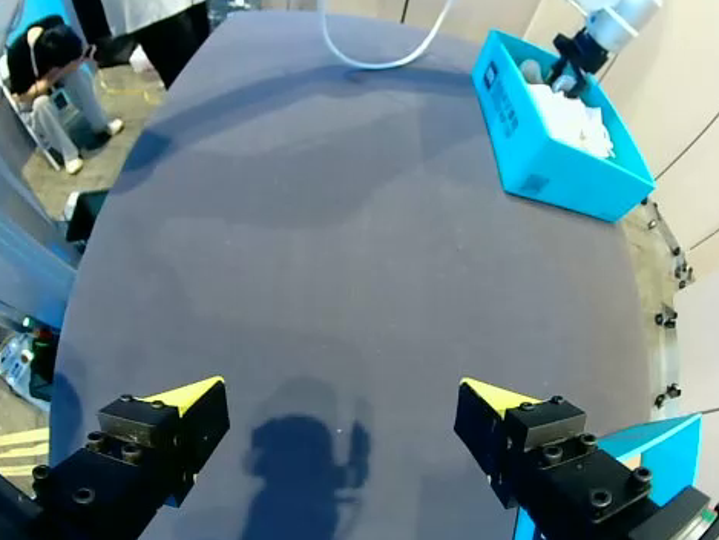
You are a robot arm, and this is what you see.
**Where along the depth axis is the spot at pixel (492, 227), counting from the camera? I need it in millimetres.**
The spot at pixel (492, 227) appears at a camera distance of 460 millimetres.

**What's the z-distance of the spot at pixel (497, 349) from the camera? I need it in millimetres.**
The spot at pixel (497, 349) appears at a camera distance of 386 millimetres.

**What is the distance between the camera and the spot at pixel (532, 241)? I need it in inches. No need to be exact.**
The spot at pixel (532, 241) appears at a camera distance of 18 inches.

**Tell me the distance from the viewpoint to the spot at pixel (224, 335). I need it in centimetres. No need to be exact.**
The z-distance from the camera to the spot at pixel (224, 335) is 35 centimetres.

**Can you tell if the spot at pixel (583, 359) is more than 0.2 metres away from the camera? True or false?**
True.

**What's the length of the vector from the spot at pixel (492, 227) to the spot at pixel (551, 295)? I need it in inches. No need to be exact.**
The 3D distance between the spot at pixel (492, 227) and the spot at pixel (551, 295) comes to 5 inches.

